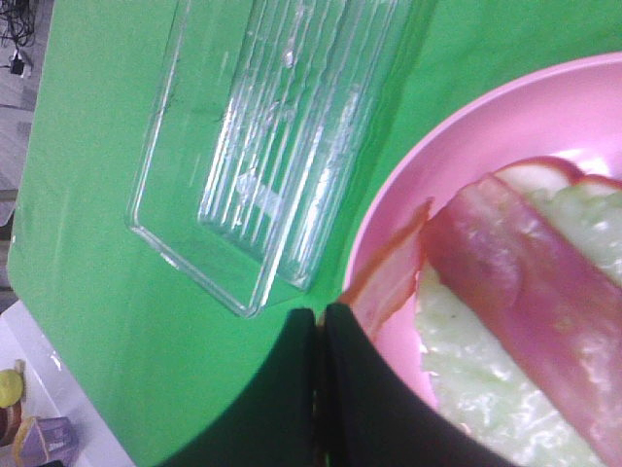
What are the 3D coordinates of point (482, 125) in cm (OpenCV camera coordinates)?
(7.0, -3.7, 19.9)

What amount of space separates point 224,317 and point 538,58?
9.45 inches

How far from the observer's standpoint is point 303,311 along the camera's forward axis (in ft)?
0.38

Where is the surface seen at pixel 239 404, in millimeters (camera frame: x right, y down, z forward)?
(-11, 30, 77)

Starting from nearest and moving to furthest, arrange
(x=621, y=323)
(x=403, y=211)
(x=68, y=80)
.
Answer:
(x=621, y=323), (x=403, y=211), (x=68, y=80)

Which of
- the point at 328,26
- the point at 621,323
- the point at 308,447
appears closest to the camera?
the point at 308,447

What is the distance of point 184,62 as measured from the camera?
1.005 feet

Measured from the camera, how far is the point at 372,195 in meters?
0.26

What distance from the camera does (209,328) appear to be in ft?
1.12

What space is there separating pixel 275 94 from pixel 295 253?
101 mm

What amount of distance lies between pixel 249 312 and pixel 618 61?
0.600ft

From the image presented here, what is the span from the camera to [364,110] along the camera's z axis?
0.864 ft

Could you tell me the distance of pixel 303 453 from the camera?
62 mm

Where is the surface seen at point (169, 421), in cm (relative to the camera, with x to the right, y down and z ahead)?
(-10.6, 15.4, 36.7)

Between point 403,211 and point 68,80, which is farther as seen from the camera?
point 68,80

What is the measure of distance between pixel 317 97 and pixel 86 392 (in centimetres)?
35.5

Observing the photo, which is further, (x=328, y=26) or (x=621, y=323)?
(x=328, y=26)

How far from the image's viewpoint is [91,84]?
0.47 m

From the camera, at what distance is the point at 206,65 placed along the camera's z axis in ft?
1.15

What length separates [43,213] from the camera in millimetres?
529

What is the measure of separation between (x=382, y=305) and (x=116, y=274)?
309mm

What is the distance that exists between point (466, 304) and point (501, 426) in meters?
0.05
